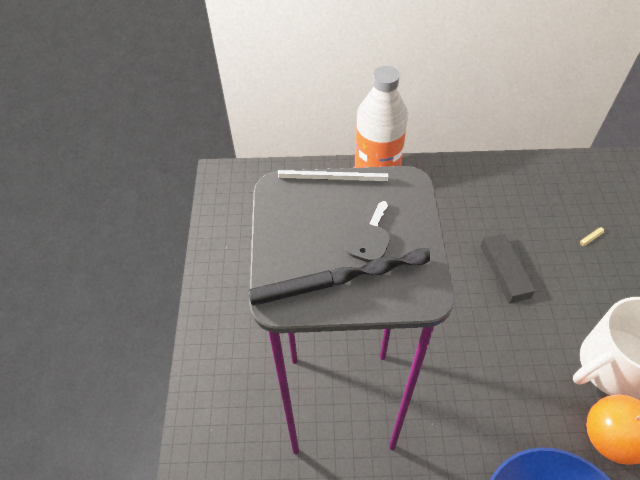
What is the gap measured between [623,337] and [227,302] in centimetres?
47.0

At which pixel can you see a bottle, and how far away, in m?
(381, 122), 0.684 m

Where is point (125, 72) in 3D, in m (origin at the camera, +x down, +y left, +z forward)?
(-0.627, 0.728, 2.163)

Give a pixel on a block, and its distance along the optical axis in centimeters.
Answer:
(507, 268), 71.1 centimeters

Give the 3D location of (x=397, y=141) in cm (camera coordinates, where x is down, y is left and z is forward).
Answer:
(-12.1, -9.5, 71.1)

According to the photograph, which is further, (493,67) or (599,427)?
(493,67)

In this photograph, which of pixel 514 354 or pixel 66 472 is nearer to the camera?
pixel 514 354

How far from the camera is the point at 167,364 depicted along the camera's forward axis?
149.3cm

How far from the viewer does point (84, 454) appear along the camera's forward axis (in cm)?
136.6

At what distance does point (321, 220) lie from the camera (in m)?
0.390

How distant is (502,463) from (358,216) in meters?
0.338

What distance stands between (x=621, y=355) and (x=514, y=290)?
0.143 meters

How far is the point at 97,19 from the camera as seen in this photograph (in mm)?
2358

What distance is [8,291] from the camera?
1626 millimetres

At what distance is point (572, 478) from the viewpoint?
0.577 metres

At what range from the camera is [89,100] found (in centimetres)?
207.7

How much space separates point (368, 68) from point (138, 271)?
3.009ft

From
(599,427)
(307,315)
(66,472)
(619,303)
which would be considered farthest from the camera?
(66,472)

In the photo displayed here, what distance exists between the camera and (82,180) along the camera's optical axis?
6.100 feet
